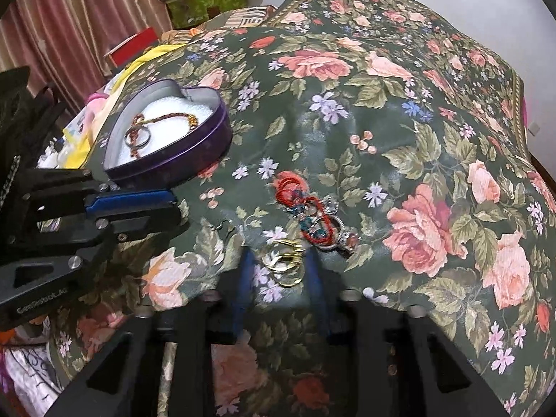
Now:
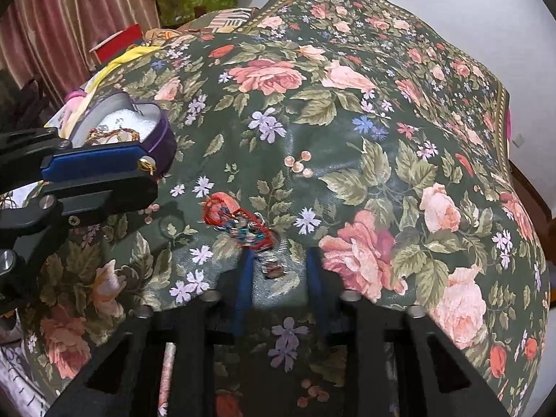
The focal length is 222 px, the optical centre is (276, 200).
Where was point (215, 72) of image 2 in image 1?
[262, 61]
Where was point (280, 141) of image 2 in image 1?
[343, 122]
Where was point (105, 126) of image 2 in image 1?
[151, 112]
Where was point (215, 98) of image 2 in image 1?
[269, 84]
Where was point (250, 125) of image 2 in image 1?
[311, 107]
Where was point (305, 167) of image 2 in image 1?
[369, 145]
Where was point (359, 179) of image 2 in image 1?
[416, 156]
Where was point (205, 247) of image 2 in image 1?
[278, 228]
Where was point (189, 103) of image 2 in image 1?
[239, 90]
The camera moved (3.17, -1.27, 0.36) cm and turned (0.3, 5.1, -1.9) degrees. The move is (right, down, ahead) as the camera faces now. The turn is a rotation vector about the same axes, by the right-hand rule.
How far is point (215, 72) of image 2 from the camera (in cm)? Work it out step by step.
In image 1: (262, 61)
Lens distortion: too large to triangulate
Estimated depth ≈ 17.6 cm
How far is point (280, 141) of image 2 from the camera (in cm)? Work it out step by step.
In image 1: (343, 122)
Lens distortion: too large to triangulate
Estimated depth ≈ 13.9 cm
